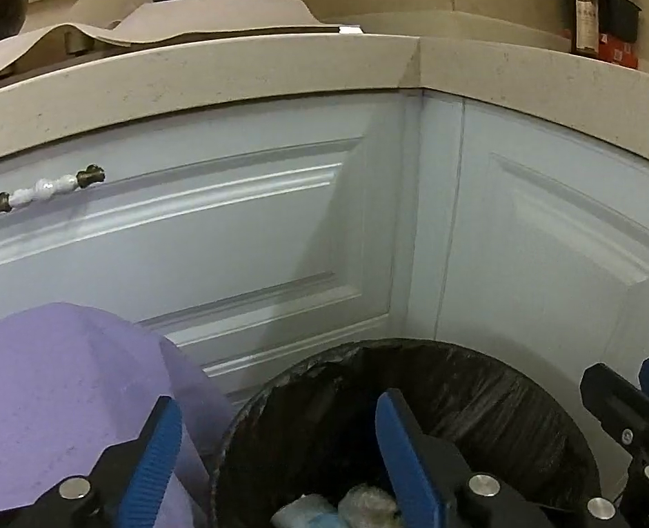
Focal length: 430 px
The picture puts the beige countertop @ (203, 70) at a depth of 33cm.
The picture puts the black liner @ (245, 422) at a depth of 28cm.
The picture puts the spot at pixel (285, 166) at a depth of 44cm.
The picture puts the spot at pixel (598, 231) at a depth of 31cm.
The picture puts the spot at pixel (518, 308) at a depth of 42cm.
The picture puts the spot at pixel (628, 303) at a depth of 29cm.
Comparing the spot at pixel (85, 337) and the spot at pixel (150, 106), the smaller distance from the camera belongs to the spot at pixel (85, 337).
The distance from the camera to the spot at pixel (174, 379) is 36cm.
